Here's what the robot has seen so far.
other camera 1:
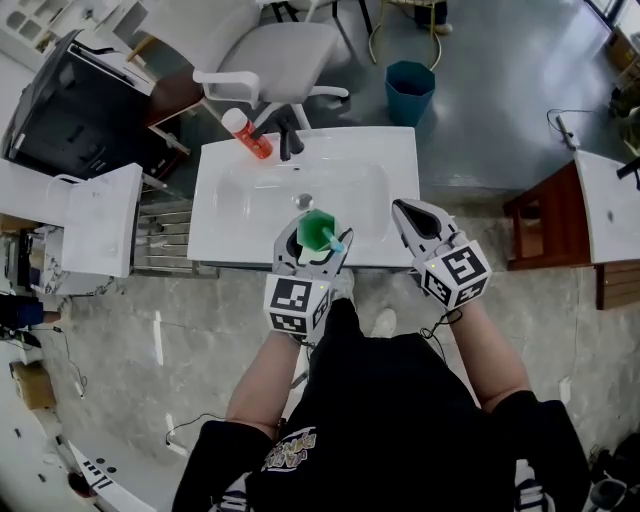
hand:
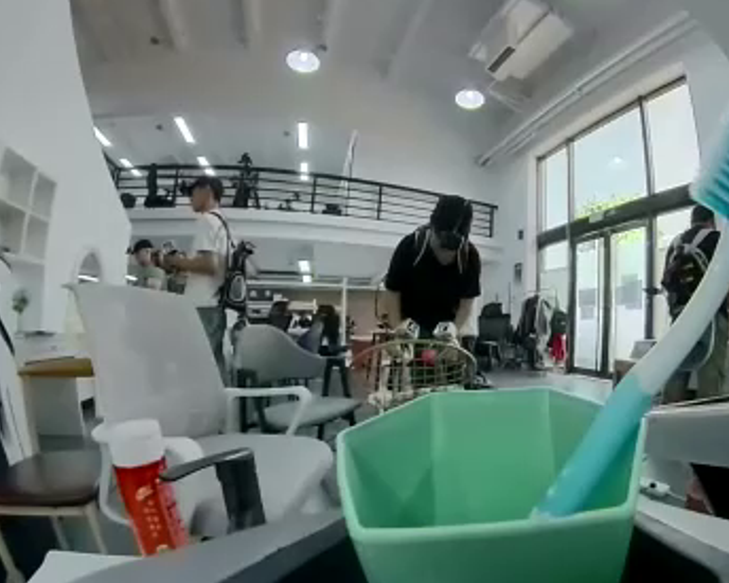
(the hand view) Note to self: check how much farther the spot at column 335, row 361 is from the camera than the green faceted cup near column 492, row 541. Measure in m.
~1.6 m.
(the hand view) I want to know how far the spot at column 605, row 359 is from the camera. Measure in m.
~3.9 m.
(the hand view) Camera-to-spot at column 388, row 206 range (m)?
~6.5 m.
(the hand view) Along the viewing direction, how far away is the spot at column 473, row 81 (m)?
~5.7 m.
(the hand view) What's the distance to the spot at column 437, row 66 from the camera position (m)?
~5.6 m.
